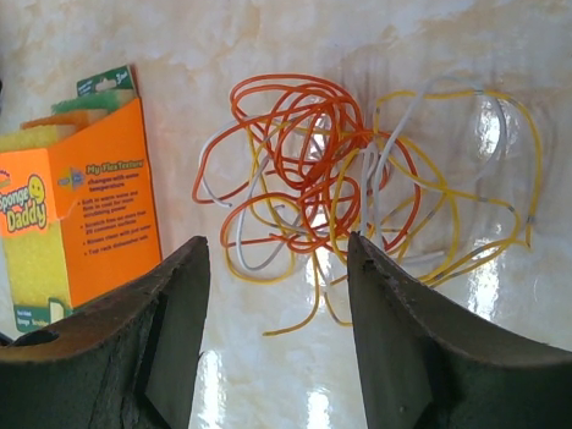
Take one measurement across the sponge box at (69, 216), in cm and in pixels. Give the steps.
Actual size ≈ 9.3 cm
Edge pixels: (0, 229), (153, 202)
Apparent size = √((153 - 0)² + (229 - 202)²) = 155 px
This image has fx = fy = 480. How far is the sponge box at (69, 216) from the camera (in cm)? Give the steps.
Depth = focal length · actual size / apparent size = 480 · 9.3 / 155 = 28.8 cm
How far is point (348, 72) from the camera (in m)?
0.219
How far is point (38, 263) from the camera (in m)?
0.273
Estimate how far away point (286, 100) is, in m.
0.240
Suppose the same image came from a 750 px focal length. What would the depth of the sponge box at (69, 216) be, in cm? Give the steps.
Depth = focal length · actual size / apparent size = 750 · 9.3 / 155 = 45.0 cm
